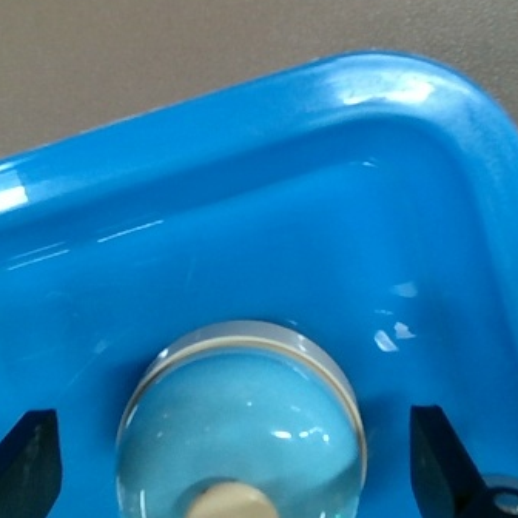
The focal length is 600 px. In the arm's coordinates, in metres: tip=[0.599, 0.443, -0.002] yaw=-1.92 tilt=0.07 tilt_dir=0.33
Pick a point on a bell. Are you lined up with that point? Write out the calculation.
Bell: at (239, 432)
Spot straight below the gripper: (234, 418)
Error right in the picture ≈ 0.005 m
Error up in the picture ≈ 0.012 m, ignoring height (the point only appears below the landing spot because of the viewpoint)
Picture right, in the arm's axes = (cos(yaw), sin(yaw)) = (cos(-1.92), sin(-1.92)) = (-0.342, -0.940)
Picture up, in the arm's axes = (-sin(yaw), cos(yaw)) = (0.940, -0.342)
Move = error right · picture right + error up · picture up = 0.005 · (-0.342, -0.940) + 0.012 · (0.940, -0.342) = (0.010, -0.009) m
Target = tip + move = (0.599, 0.443) + (0.010, -0.009) = (0.609, 0.434) m
Distance to move = √(0.010² + (-0.009)²) = 0.013 m
Lined up (within 0.02 m)? 0.013 < 0.02, so yes
